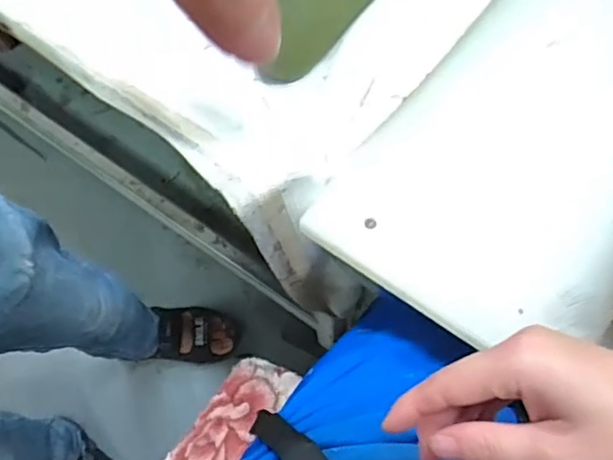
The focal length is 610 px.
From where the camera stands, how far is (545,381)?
23.4 cm

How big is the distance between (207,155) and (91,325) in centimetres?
29.5

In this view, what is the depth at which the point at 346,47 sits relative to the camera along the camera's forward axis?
0.55 metres

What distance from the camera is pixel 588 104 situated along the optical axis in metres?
0.53

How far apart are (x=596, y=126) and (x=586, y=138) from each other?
16 mm

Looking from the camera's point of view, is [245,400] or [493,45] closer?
[493,45]

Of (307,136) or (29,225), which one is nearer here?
(307,136)

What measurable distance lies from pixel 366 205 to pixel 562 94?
198 millimetres

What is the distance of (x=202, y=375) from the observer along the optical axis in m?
1.19

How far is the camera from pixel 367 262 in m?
0.48

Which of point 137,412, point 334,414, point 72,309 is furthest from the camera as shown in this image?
point 137,412

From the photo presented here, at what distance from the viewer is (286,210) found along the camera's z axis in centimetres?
52.0

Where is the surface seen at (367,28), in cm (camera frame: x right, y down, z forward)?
(5.4, -17.5, 55.4)

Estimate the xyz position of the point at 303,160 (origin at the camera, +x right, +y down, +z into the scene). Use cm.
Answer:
(-0.2, -5.6, 52.3)

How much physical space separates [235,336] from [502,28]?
81.2cm

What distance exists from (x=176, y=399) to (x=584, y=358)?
1.04m

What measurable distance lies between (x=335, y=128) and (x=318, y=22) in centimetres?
8.9

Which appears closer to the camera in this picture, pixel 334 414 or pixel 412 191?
pixel 334 414

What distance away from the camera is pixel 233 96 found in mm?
548

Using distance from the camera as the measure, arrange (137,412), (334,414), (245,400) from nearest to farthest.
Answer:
(334,414), (245,400), (137,412)

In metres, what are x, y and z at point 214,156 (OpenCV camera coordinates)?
(-0.083, -0.064, 0.558)

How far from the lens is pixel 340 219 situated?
1.619 feet

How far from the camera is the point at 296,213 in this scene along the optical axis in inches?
20.52
